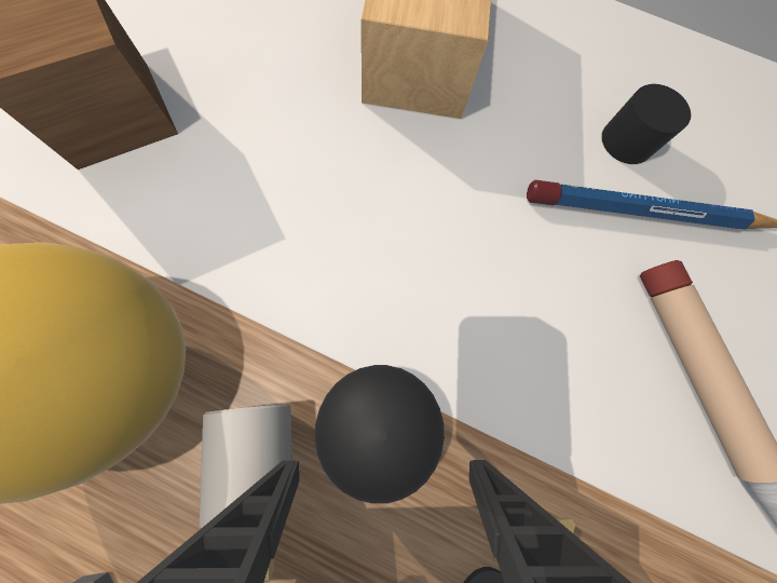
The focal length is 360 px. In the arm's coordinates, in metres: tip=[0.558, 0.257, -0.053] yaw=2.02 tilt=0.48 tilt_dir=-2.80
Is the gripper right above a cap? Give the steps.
Cap: at (645, 123)
Spot straight below the gripper: (380, 454)
Error right in the image ≈ 0.111 m
Error up in the image ≈ 0.130 m
Image right, in the arm's axes = (cos(yaw), sin(yaw)) = (cos(2.02), sin(2.02)) = (-0.434, 0.901)
Image up, in the arm's axes = (-sin(yaw), cos(yaw)) = (-0.901, -0.434)
Move = error right · image right + error up · image up = 0.111 · (-0.434, 0.901) + 0.130 · (-0.901, -0.434) = (-0.165, 0.044) m
Goal = tip + move = (0.558, 0.257) + (-0.165, 0.044) = (0.393, 0.301) m
Length of the move = √((-0.165)² + 0.044²) = 0.171 m
Lined up (within 0.02 m)? 0.171 ≥ 0.02, so no
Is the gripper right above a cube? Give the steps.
Cube: at (78, 80)
Spot straight below the gripper: (380, 454)
Error right in the image ≈ -0.106 m
Error up in the image ≈ 0.125 m
Image right, in the arm's axes = (cos(yaw), sin(yaw)) = (cos(2.02), sin(2.02)) = (-0.434, 0.901)
Image up, in the arm's axes = (-sin(yaw), cos(yaw)) = (-0.901, -0.434)
Move = error right · image right + error up · image up = -0.106 · (-0.434, 0.901) + 0.125 · (-0.901, -0.434) = (-0.067, -0.150) m
Goal = tip + move = (0.558, 0.257) + (-0.067, -0.150) = (0.491, 0.107) m
Length of the move = √((-0.067)² + (-0.150)²) = 0.164 m
Lined up (within 0.02 m)? 0.164 ≥ 0.02, so no
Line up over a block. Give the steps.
Block: at (422, 53)
Spot straight below the gripper: (380, 454)
Error right in the image ≈ 0.015 m
Error up in the image ≈ 0.150 m
Image right, in the arm's axes = (cos(yaw), sin(yaw)) = (cos(2.02), sin(2.02)) = (-0.434, 0.901)
Image up, in the arm's axes = (-sin(yaw), cos(yaw)) = (-0.901, -0.434)
Move = error right · image right + error up · image up = 0.015 · (-0.434, 0.901) + 0.150 · (-0.901, -0.434) = (-0.142, -0.052) m
Goal = tip + move = (0.558, 0.257) + (-0.142, -0.052) = (0.416, 0.205) m
Length of the move = √((-0.142)² + (-0.052)²) = 0.151 m
Lined up before the move (within 0.02 m)? 0.151 ≥ 0.02, so no
